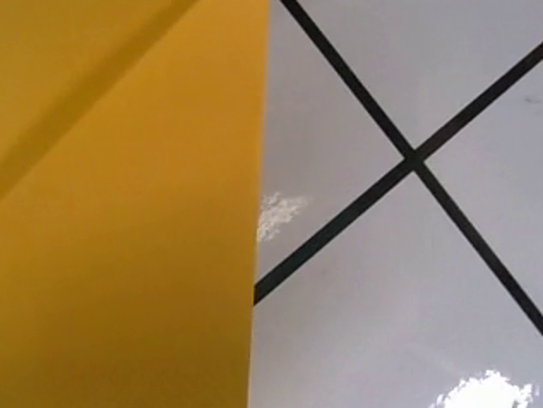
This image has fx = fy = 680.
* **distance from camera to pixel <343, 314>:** 17.1 cm
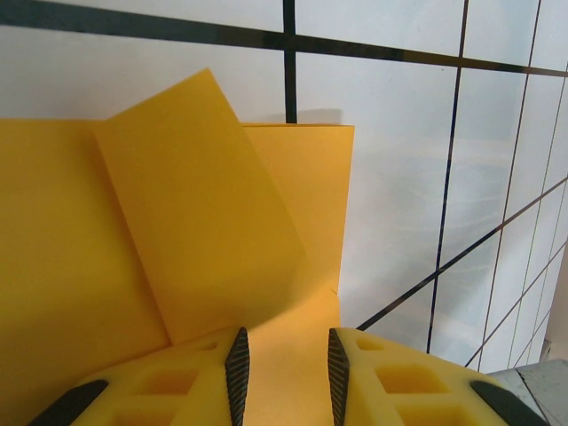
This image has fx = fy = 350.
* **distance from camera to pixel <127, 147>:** 6.4 cm
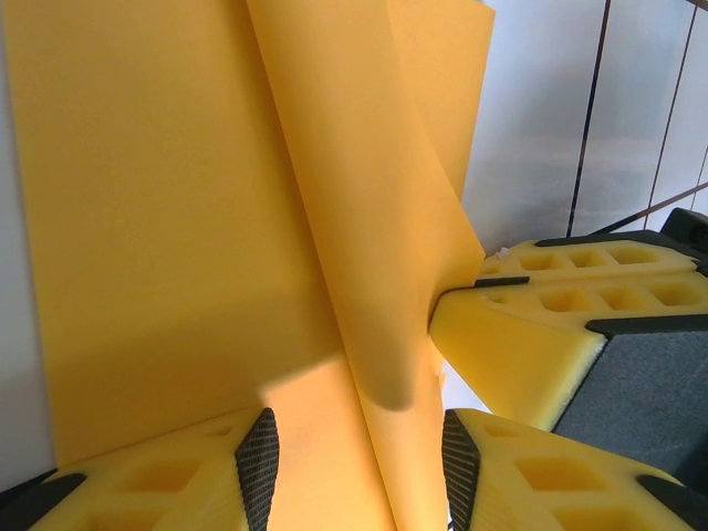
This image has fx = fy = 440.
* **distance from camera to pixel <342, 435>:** 11.1 cm
